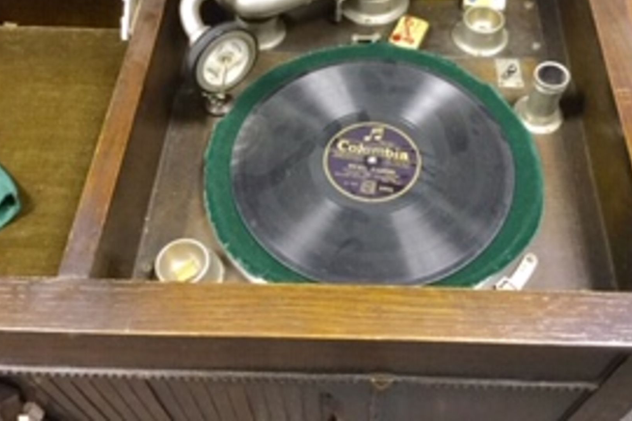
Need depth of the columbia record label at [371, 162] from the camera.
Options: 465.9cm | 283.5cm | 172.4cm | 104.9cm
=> 104.9cm
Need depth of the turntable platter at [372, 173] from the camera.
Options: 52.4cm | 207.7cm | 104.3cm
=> 104.3cm
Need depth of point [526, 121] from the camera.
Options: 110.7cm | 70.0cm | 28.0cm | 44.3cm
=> 110.7cm
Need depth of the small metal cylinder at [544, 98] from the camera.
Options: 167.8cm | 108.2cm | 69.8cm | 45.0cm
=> 108.2cm
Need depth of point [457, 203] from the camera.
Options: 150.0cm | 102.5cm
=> 102.5cm
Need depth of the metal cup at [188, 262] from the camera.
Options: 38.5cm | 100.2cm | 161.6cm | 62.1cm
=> 100.2cm
